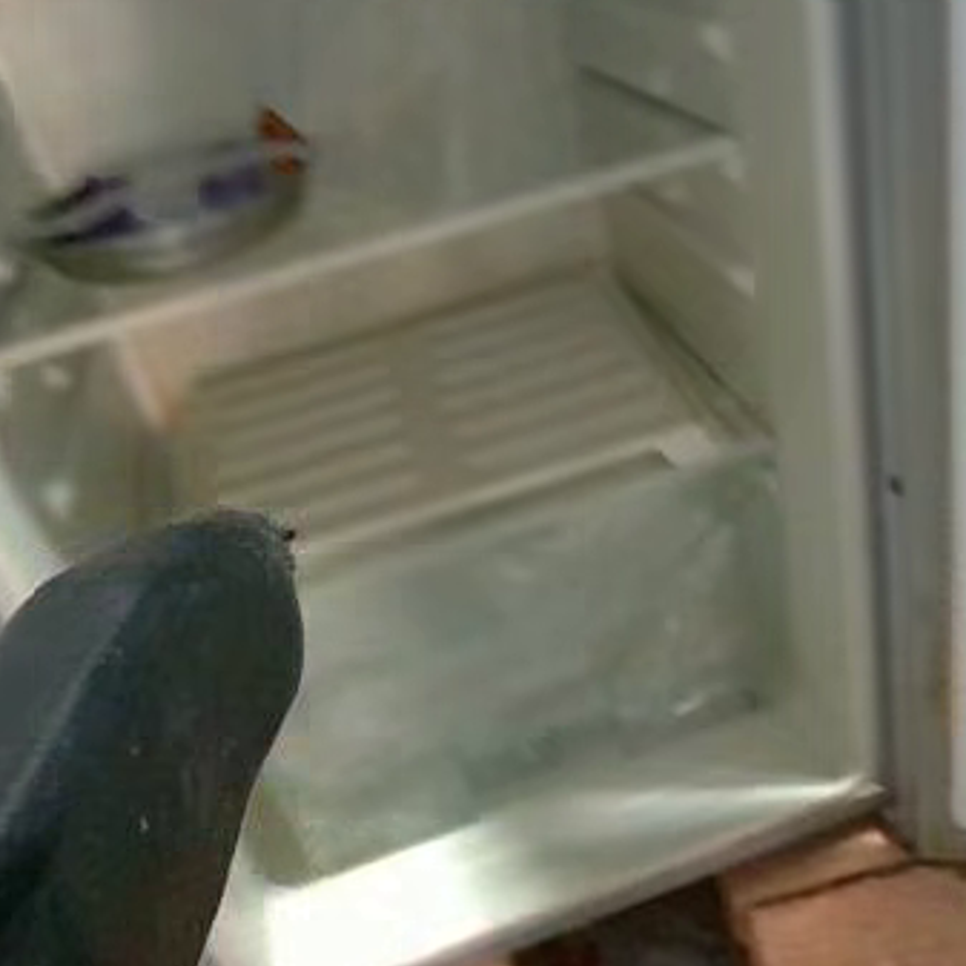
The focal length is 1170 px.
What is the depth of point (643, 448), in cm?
62.0
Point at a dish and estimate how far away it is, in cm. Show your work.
Location: (170, 202)
Endpoints: (36, 263), (309, 160)
Apparent size = √((309 - 36)² + (263 - 160)²) = 292 px
Actual size ≈ 13.0 cm
Distance from the camera = focal length · actual size / apparent size = 1170 · 13.0 / 292 = 52.1 cm
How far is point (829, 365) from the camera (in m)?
0.568
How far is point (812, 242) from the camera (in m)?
0.555
